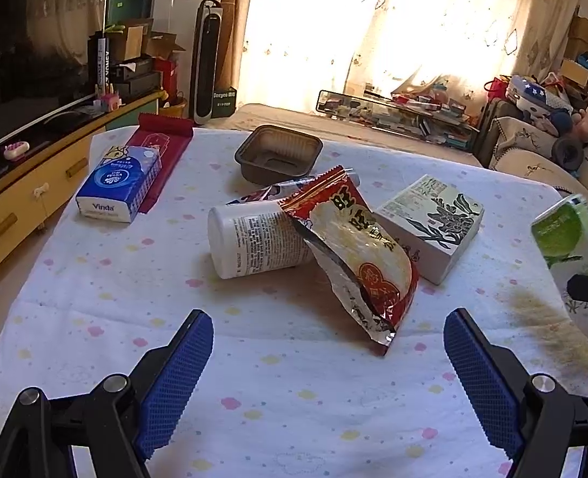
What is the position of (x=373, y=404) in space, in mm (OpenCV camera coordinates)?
(41, 89, 159)

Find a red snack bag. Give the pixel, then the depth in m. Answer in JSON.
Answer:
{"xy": [360, 251], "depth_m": 0.208}

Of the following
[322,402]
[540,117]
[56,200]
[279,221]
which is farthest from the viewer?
[540,117]

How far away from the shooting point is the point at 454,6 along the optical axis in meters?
1.962

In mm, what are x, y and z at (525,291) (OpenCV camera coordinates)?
(209, 50, 247)

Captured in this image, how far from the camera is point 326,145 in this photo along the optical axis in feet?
1.199

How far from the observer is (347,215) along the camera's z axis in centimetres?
23.1

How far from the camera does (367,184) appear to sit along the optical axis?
1.126 feet

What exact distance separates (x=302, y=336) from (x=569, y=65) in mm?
3008

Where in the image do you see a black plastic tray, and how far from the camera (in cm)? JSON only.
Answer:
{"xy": [280, 153], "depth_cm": 33.4}

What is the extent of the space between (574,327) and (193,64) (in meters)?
2.464

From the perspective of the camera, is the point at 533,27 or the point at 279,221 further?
the point at 533,27

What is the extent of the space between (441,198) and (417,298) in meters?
0.116

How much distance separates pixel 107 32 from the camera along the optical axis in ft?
4.677

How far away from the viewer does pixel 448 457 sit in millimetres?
133

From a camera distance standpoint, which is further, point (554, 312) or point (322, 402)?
point (554, 312)

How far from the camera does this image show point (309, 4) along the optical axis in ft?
7.261

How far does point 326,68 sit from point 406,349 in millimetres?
2772

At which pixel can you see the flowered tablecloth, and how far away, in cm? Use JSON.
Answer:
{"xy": [274, 412], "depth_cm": 15.0}

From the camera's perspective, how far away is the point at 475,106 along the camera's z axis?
2365 millimetres

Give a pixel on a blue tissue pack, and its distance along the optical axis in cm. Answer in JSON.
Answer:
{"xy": [118, 187], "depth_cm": 24.2}

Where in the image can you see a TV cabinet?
[4, 218]

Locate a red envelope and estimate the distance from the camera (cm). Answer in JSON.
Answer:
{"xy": [166, 143], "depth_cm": 32.5}
